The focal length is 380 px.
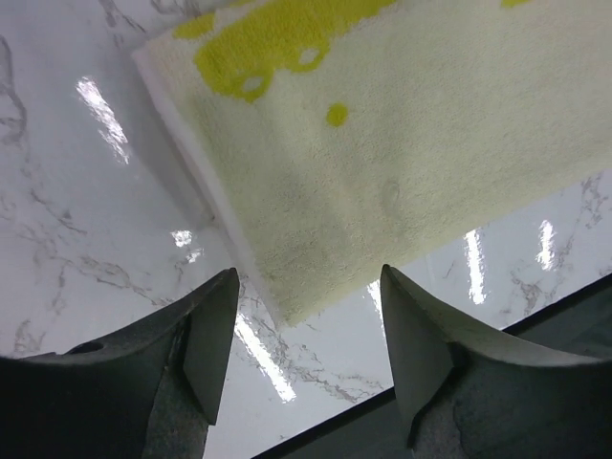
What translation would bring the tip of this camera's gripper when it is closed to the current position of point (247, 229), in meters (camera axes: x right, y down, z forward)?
(-0.025, -0.019, 0.009)

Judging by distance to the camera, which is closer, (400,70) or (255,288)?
(400,70)

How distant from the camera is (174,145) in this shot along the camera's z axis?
0.484ft

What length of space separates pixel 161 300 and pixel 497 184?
0.176 m

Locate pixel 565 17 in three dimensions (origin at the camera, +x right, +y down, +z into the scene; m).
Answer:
(0.113, -0.094, 0.165)

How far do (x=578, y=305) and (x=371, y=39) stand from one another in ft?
0.855

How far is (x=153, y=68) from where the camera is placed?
125 millimetres

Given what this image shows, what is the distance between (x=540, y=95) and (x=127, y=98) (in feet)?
0.602

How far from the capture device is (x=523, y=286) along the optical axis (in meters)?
0.253

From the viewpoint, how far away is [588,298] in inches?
11.06

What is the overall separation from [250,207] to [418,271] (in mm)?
113

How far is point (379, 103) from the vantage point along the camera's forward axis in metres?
0.151

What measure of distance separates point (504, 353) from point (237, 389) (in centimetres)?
18.2

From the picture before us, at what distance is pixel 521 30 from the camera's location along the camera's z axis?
6.27 inches

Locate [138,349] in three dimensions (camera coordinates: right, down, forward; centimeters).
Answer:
(-3.4, 2.3, 7.3)

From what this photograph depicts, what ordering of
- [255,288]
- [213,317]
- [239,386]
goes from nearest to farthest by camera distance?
1. [213,317]
2. [255,288]
3. [239,386]

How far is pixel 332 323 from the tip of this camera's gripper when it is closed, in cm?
7.7

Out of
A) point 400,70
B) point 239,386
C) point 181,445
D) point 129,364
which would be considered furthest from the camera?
point 239,386

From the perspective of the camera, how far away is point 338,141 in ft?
0.496

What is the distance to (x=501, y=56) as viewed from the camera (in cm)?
16.2

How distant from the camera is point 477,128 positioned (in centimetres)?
17.3

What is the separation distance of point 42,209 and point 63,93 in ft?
0.151

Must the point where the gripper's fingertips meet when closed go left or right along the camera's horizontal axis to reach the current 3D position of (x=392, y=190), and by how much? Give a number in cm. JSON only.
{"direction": "right", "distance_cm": 3.8}

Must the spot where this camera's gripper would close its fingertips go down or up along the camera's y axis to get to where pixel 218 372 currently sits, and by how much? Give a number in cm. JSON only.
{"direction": "down", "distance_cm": 2.8}

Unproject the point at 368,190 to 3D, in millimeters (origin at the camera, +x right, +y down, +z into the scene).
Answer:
(25, -18, 165)

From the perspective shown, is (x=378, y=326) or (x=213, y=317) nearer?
(x=213, y=317)

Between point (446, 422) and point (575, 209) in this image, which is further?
point (575, 209)
